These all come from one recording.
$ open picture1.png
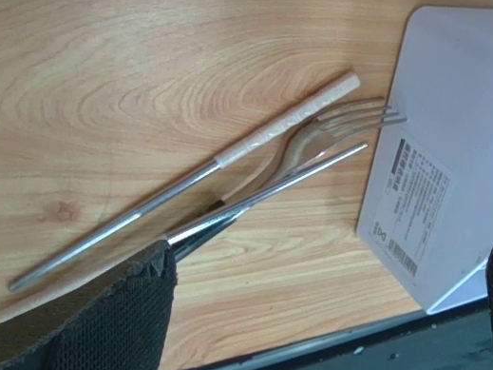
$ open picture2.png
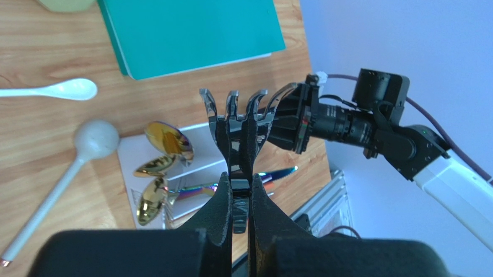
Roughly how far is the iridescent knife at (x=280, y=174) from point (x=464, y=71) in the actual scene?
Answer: Around 0.452 m, point to point.
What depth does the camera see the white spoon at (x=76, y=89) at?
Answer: 0.309 m, roughly.
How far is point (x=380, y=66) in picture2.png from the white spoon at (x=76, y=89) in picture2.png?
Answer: The distance is about 0.595 m.
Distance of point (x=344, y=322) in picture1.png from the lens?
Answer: Roughly 0.411 m.
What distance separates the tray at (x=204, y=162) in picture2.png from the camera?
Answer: I'd say 0.310 m.
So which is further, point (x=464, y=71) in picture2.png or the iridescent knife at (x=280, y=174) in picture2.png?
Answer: Point (x=464, y=71) in picture2.png is the farther one.
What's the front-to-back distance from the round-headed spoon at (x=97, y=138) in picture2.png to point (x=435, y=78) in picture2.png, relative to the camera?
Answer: I'd say 0.253 m.
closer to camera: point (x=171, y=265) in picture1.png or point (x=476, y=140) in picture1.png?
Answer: That's point (x=171, y=265) in picture1.png.
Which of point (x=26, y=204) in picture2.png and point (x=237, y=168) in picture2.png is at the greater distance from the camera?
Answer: The more distant is point (x=26, y=204) in picture2.png.
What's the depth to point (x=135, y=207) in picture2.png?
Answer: Roughly 0.346 m.
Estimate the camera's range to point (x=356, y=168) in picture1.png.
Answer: I'd estimate 0.340 m.
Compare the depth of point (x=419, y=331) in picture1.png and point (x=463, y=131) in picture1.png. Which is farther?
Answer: The farther one is point (x=419, y=331) in picture1.png.
